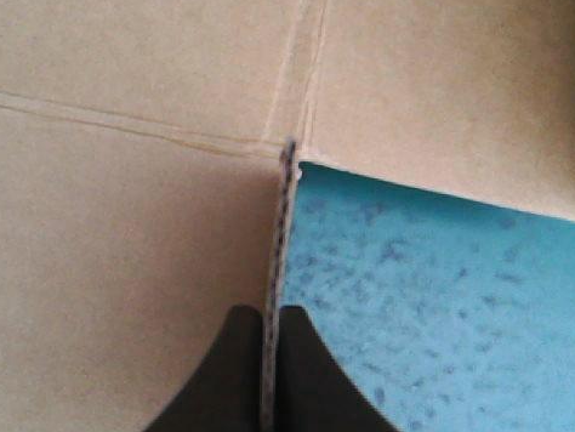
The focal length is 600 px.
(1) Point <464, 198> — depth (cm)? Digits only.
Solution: 21.0
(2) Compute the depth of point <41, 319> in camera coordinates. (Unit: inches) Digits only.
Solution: 7.1
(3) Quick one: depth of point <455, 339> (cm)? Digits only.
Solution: 21.5
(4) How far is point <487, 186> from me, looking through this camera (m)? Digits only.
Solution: 0.210
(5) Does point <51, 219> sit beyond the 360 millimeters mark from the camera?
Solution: No.
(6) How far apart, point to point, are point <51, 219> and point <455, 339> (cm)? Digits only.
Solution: 14.2
